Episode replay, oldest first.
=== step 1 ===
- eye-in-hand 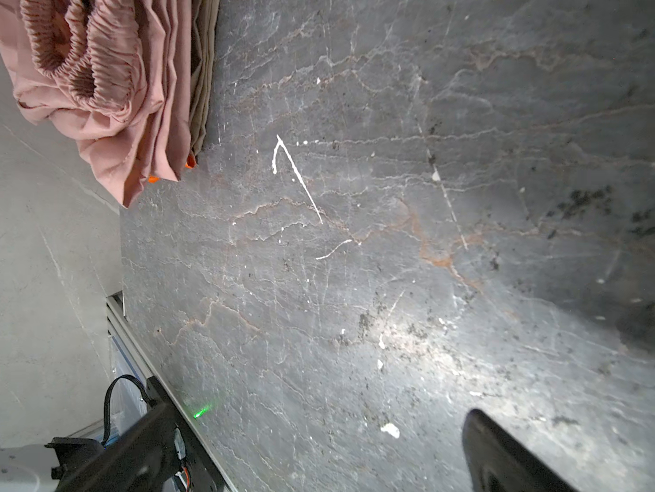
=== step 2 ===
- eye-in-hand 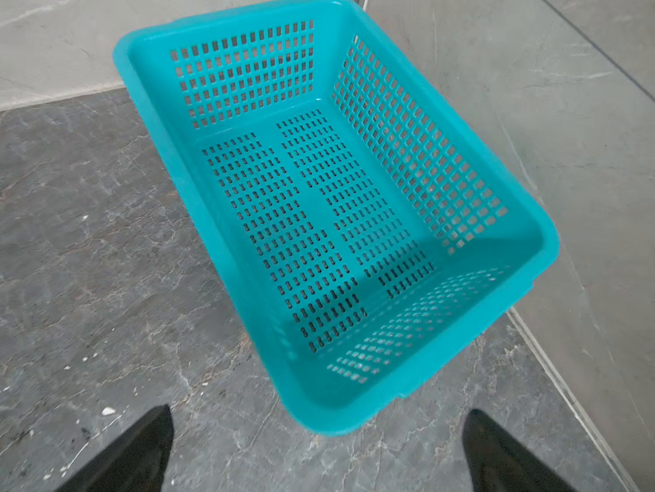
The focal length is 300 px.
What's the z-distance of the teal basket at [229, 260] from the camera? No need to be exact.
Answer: 193 mm
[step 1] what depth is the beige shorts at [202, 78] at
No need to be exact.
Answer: 251 mm
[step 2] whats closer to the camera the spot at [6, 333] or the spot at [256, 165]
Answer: the spot at [6, 333]
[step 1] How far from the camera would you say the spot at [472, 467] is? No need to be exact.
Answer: 94 mm
